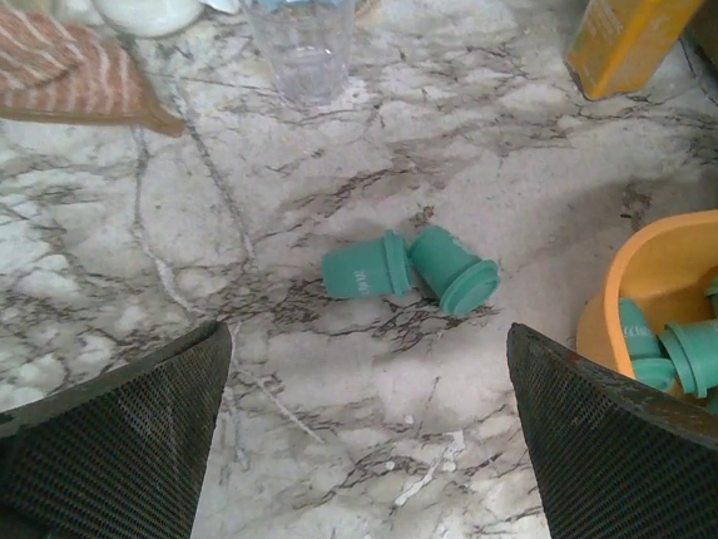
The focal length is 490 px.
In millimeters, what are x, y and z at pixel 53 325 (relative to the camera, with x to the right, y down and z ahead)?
(-168, 31, 272)

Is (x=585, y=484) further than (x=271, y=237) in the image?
No

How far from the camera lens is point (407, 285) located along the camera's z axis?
0.247 metres

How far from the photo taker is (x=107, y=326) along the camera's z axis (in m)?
0.270

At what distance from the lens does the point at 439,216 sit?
0.945 ft

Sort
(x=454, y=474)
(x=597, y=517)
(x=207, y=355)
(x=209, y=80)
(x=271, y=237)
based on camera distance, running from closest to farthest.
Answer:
(x=597, y=517), (x=207, y=355), (x=454, y=474), (x=271, y=237), (x=209, y=80)

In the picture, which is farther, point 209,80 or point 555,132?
point 209,80

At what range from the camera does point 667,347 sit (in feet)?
0.720

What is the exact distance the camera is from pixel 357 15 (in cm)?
34.5

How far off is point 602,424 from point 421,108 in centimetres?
26.6

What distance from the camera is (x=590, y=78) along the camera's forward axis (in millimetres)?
303

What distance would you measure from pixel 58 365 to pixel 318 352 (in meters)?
0.140

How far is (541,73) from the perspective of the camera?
32.5 cm

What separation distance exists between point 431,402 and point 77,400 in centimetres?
18.9

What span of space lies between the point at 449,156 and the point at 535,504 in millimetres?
199

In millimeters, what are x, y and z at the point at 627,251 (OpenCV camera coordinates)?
(114, -8, 205)

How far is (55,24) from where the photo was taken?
308mm

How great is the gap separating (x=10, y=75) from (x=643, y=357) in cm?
37.7

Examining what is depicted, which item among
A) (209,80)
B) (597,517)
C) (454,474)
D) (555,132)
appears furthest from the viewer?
(209,80)

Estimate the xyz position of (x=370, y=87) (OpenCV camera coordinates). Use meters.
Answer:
(0.008, -0.121, 0.325)

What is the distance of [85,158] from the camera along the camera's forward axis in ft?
1.022

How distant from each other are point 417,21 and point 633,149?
17.0 cm

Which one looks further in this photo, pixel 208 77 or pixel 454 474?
pixel 208 77
